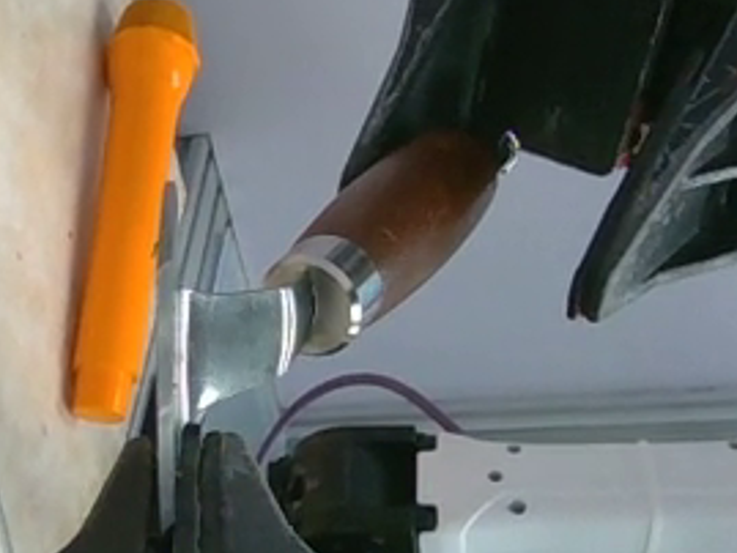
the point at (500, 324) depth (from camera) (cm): 95
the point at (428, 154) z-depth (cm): 27
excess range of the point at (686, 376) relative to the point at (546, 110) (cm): 66
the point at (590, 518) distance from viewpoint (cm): 56
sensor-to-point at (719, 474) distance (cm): 57
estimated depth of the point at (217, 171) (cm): 85
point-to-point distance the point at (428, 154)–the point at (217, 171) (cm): 60
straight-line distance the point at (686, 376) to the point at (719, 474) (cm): 42
